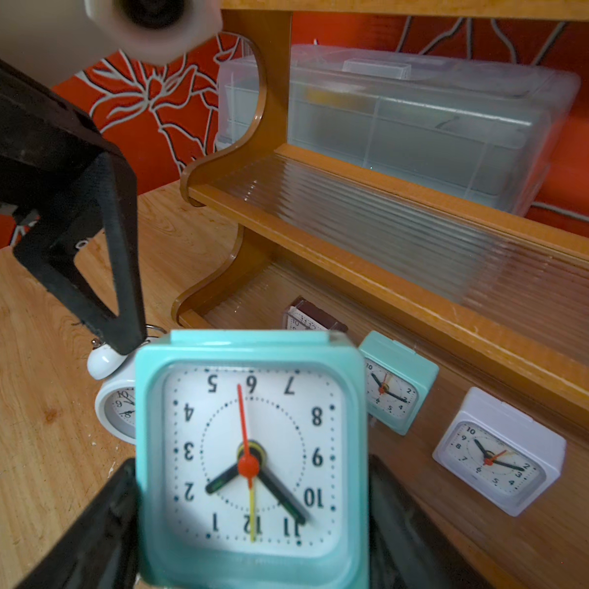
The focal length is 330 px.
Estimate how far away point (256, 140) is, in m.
0.356
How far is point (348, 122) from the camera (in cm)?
38.2
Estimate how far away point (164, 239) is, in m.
0.547
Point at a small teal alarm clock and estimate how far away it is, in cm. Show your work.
Location: (256, 518)
Opposite edges: (137, 459), (366, 459)
Size in pixels = 366 - 137 = 229 px
Real size ~ 5.3 cm
Depth = focal length * real size / size in pixels = 330 * 5.3 / 229 = 7.6 cm
